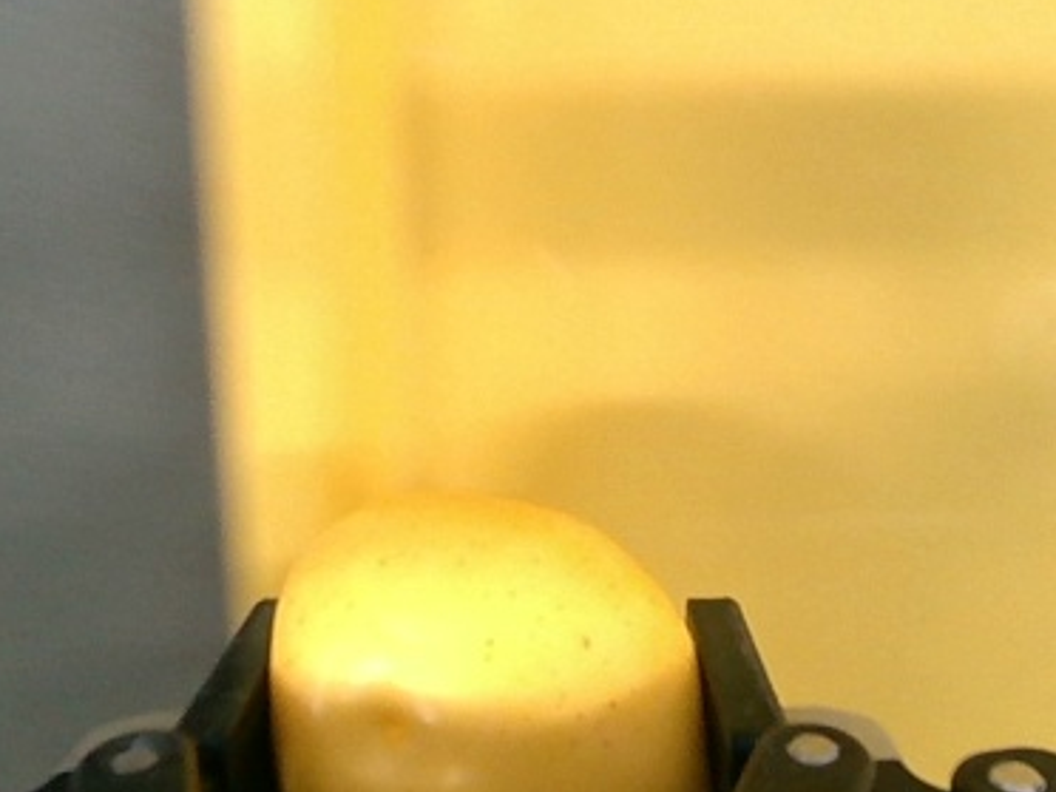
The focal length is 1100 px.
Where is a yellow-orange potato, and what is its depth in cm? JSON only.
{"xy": [478, 685], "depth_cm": 12.1}
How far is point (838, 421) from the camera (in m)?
0.20
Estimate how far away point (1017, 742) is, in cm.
23.4
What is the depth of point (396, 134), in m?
0.18
